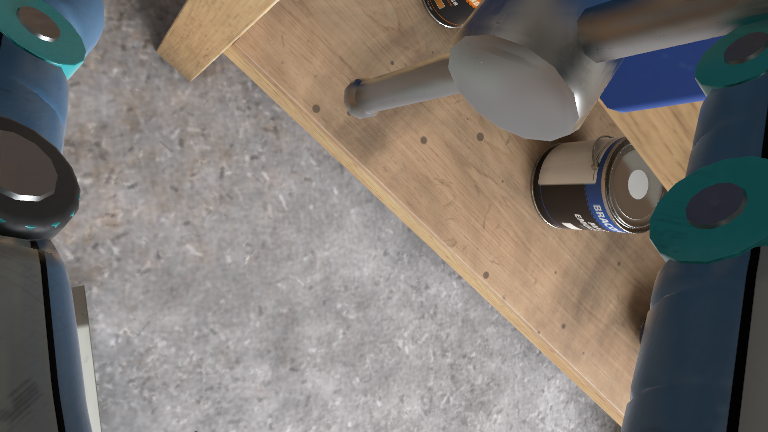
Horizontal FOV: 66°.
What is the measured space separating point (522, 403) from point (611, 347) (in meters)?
0.306

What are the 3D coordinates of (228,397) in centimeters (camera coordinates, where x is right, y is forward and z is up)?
(-26.7, 102.0, -31.1)

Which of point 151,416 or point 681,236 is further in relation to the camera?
point 151,416

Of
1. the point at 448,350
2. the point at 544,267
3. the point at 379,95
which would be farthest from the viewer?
the point at 448,350

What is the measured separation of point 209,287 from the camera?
1.000 meters

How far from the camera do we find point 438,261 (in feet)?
3.986

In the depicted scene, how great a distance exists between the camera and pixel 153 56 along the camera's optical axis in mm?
948

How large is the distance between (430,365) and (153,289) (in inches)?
22.16

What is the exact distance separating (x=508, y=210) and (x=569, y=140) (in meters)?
0.182

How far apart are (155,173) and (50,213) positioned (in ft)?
3.139

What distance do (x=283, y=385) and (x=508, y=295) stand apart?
430mm

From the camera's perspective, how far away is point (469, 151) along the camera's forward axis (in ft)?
3.092

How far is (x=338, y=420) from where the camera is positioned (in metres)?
1.120

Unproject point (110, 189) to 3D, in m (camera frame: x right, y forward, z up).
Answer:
(-0.425, 0.924, 0.041)

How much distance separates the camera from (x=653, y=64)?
0.129m

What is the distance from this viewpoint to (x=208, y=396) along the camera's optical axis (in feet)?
3.295

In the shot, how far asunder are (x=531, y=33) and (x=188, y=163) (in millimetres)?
945

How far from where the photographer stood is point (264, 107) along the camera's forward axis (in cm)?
103.5

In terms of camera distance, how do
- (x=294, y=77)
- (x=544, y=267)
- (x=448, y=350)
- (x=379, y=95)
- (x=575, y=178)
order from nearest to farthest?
(x=379, y=95) → (x=294, y=77) → (x=575, y=178) → (x=544, y=267) → (x=448, y=350)

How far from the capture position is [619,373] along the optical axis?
112.0cm

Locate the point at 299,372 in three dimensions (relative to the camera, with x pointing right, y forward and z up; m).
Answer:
(-0.153, 1.080, -0.284)

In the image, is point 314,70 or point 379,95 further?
point 314,70

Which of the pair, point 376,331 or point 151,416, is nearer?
point 151,416
